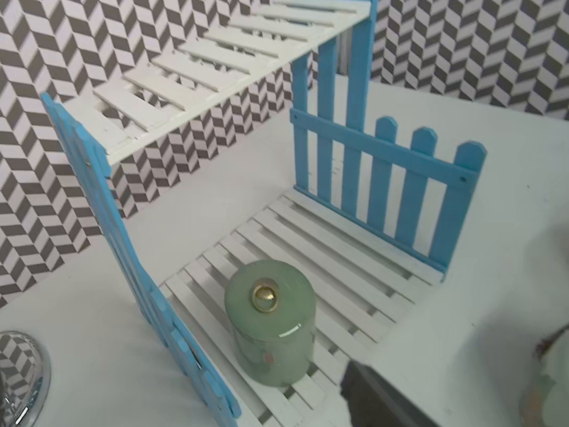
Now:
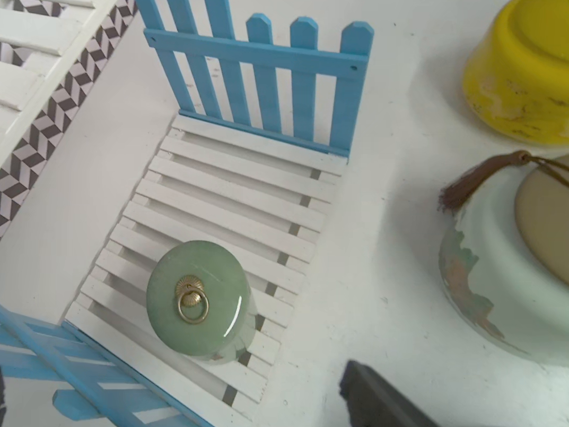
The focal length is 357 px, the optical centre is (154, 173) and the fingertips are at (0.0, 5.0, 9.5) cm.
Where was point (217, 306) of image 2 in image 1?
[284, 307]
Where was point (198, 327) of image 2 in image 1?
[263, 316]
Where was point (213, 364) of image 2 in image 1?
[258, 382]
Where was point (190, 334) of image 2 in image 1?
[253, 320]
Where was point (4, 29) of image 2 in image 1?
[217, 55]
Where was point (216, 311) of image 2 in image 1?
[282, 310]
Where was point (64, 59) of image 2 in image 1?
[251, 76]
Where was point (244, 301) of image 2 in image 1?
[307, 318]
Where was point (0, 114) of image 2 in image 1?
[205, 91]
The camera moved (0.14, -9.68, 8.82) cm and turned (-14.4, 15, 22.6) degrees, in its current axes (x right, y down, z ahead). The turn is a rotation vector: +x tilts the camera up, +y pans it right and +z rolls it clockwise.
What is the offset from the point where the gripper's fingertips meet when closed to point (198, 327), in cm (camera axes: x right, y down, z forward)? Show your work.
In image 1: (263, 316)
Lens distortion: small
Without the rotation = (263, 316) rotated by (14.4, -15, -22.6) degrees = (190, 187)
Disparity in y = 187 − 327 = -140 px
Pixels from centre = 187 − 173 = 14 px
Depth = (focal length × move down − pixels from centre × move ahead) / disparity = (357 × (-9.68) − 14 × 8.82) / (-140) = (-3455.76 − 123.48) / (-140) = -3579.24 / (-140) = 25.6 cm
Right of the camera ≈ 3.0 cm
Down from the camera ≈ 10.3 cm
Offset = (right, down, depth) − fingertips = (3.0, 10.3, 25.6) − (0.0, 5.0, 9.5) = (3.0, 5.3, 16.1) cm
Between the fingers? no
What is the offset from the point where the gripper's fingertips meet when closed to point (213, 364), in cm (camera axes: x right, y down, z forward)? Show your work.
In image 1: (258, 382)
Lens distortion: small
Without the rotation = (258, 382) rotated by (14.4, -15, -22.6) degrees = (204, 239)
Disparity in y = 239 − 364 = -125 px
Pixels from centre = 239 − 173 = 66 px
Depth = (focal length × move down − pixels from centre × move ahead) / disparity = (357 × (-9.68) − 66 × 8.82) / (-125) = (-3455.76 − 582.12) / (-125) = -4037.88 / (-125) = 32.3 cm
Right of the camera ≈ 5.2 cm
Down from the camera ≈ 16.1 cm
Offset = (right, down, depth) − fingertips = (5.2, 16.1, 32.3) − (0.0, 5.0, 9.5) = (5.2, 11.1, 22.8) cm
Between the fingers? no
